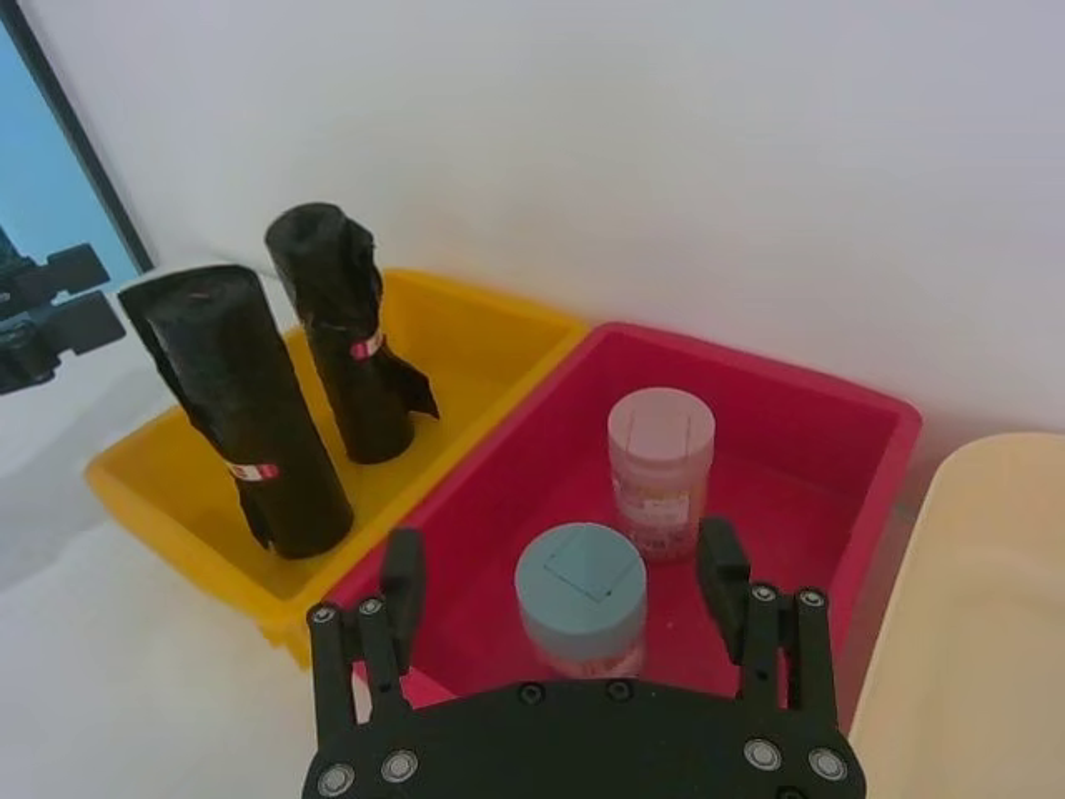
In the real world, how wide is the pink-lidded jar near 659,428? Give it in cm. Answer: approx. 4 cm
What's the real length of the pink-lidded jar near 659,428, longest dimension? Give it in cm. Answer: approx. 9 cm
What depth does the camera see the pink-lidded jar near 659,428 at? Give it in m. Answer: approx. 0.30 m
